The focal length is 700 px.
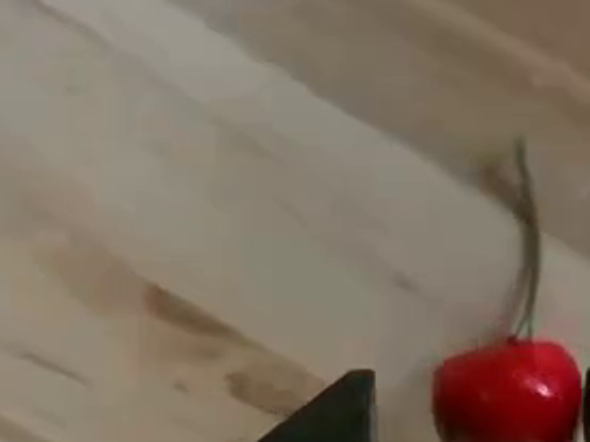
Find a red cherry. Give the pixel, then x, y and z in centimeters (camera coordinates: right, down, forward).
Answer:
(507, 406), at (3.1, 2.7, 9.8)

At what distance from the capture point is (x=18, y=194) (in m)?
0.128

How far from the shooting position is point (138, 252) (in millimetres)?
126

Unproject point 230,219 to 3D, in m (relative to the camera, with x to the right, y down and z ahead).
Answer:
(-0.010, 0.000, 0.120)

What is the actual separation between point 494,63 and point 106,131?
6.2cm

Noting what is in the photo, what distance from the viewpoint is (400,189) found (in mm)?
110

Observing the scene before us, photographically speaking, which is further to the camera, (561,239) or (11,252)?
(11,252)

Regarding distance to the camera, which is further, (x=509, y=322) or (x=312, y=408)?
(x=509, y=322)

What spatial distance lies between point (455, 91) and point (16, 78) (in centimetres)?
6.9

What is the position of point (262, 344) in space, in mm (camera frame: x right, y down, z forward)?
(-5, 22, 126)

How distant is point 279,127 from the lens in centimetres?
11.2

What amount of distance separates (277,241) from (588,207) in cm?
5.1

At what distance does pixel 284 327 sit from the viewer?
12.4 centimetres

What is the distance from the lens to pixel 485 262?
0.110 metres

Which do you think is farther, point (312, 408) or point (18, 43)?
point (18, 43)

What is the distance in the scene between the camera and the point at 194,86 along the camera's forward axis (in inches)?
4.47

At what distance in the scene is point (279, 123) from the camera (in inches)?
4.40
